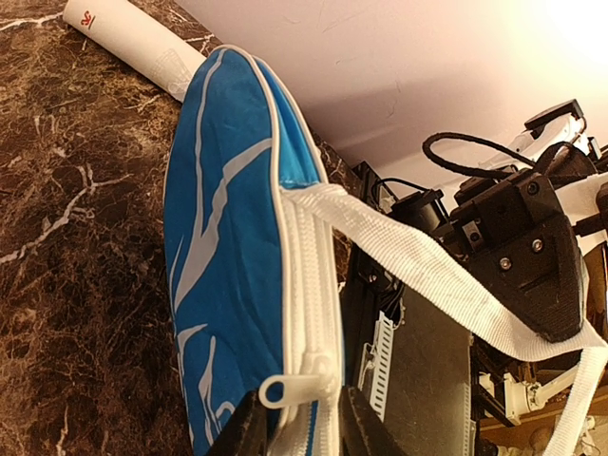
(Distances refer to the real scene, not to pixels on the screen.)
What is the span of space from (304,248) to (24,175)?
0.868 feet

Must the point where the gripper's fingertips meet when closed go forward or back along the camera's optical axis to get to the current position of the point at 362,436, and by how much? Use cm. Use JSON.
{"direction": "back", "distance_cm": 2.7}

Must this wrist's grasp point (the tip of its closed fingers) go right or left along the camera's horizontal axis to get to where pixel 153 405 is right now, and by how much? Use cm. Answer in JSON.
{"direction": "left", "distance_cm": 11.7}

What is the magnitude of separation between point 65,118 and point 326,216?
0.991 ft

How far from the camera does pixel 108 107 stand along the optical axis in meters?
0.300

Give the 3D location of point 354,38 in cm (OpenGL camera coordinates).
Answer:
(11.1, 35.8, -53.4)

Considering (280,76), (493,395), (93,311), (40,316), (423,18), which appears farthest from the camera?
(493,395)

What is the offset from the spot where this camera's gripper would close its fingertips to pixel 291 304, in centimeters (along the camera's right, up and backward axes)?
(-0.4, 3.1, -0.7)

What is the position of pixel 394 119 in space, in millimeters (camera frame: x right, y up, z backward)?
(204, 228, -628)

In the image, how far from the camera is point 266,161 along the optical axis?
117mm

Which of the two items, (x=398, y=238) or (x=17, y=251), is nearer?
(x=398, y=238)

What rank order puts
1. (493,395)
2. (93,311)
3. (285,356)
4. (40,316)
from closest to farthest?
(285,356)
(40,316)
(93,311)
(493,395)

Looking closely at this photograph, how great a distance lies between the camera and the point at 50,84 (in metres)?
0.253

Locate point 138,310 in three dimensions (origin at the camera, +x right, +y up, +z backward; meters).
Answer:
(-0.133, -0.068, -0.248)

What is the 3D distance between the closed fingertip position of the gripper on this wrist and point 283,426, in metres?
0.011

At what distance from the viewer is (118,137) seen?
0.975ft

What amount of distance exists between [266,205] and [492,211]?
0.448 ft

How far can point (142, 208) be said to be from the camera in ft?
0.951

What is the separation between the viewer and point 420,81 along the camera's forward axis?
560mm

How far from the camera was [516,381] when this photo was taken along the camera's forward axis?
0.797m

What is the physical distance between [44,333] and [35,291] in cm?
3.3

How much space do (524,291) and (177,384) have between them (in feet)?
0.865

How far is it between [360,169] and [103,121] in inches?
21.23

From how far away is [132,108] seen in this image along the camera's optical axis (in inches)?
12.73

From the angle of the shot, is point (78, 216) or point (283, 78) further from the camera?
point (283, 78)

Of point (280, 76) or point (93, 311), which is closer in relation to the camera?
point (93, 311)

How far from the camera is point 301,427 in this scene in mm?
83
